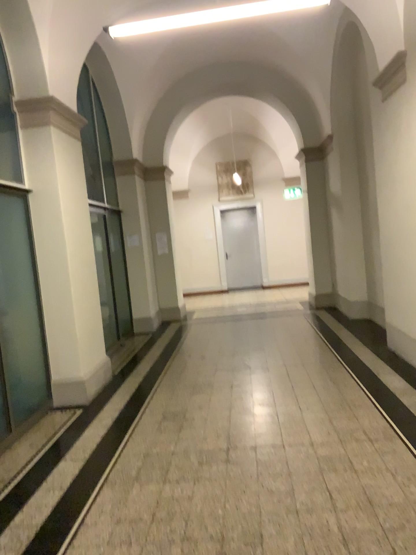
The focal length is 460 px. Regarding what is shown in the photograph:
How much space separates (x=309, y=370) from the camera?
4793 millimetres

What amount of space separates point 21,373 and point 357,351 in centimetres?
337

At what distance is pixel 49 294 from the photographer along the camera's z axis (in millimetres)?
4613

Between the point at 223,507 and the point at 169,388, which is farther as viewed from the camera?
the point at 169,388

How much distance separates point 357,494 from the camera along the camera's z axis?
2617mm

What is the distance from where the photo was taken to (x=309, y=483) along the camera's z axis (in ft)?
9.10

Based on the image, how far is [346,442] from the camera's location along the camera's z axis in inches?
128

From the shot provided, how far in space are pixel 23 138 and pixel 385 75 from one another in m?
3.70

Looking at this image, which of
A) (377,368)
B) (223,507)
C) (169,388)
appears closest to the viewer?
(223,507)

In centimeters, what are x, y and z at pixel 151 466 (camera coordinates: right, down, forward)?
(-38, 133, 317)

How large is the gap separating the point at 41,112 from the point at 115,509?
357 centimetres

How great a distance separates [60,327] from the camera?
4664 millimetres

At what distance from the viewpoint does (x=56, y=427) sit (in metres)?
4.05

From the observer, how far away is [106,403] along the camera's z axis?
15.0 ft

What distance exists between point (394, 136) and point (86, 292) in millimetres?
3530

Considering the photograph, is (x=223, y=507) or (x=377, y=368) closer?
(x=223, y=507)

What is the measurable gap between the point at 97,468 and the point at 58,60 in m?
3.75

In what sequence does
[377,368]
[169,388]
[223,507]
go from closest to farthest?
[223,507], [377,368], [169,388]

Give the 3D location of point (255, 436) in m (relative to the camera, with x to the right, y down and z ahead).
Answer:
(0.36, 1.23, 3.48)

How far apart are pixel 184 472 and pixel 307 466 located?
0.80 m

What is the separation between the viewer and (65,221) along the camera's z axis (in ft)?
15.3

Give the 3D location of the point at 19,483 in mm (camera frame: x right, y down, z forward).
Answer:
(-1245, 1407, 3084)
